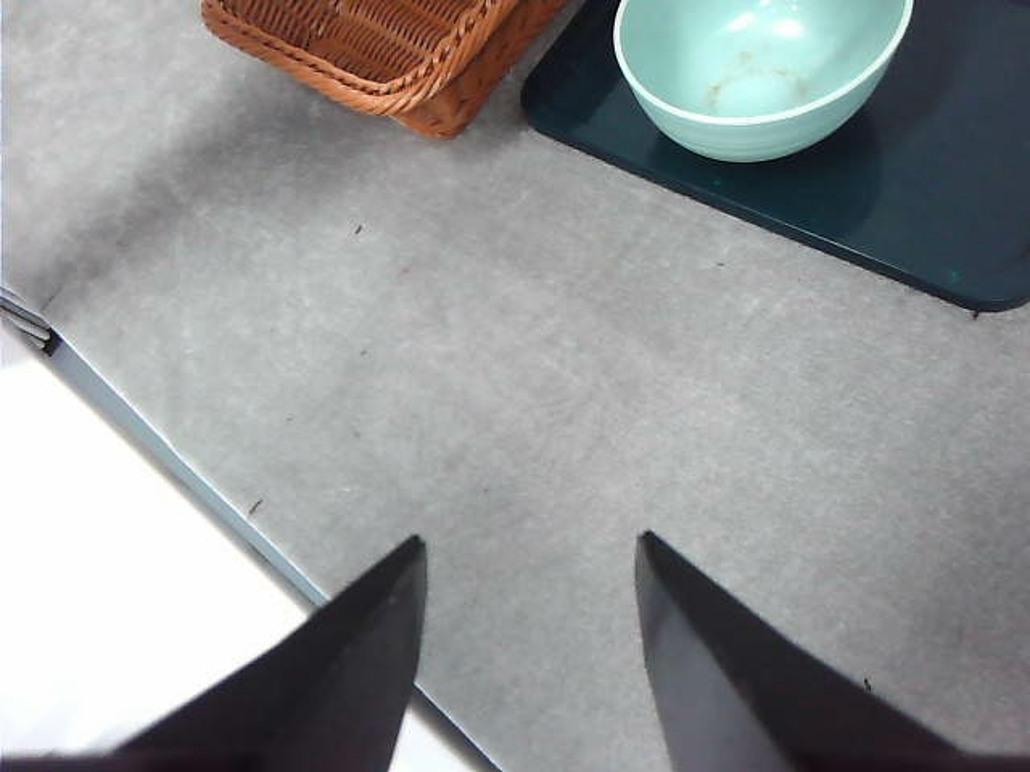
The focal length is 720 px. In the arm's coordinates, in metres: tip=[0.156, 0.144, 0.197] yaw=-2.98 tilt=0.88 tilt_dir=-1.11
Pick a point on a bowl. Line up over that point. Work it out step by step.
Bowl: at (757, 73)
Where the gripper would land: (681, 661)
Gap right in the image ≈ 0.062 m
Gap up in the image ≈ 0.270 m
Image right, in the arm's axes = (cos(yaw), sin(yaw)) = (cos(-2.98), sin(-2.98)) = (-0.987, -0.161)
Image up, in the arm's axes = (-sin(yaw), cos(yaw)) = (0.161, -0.987)
Move = gap right · image right + gap up · image up = 0.062 · (-0.987, -0.161) + 0.270 · (0.161, -0.987) = (-0.018, -0.276) m
New position = tip + move = (0.156, 0.144) + (-0.018, -0.276) = (0.138, -0.132) m
Length of the move = √((-0.018)² + (-0.276)²) = 0.277 m
Lined up already (within 0.02 m)? 0.277 ≥ 0.02, so no
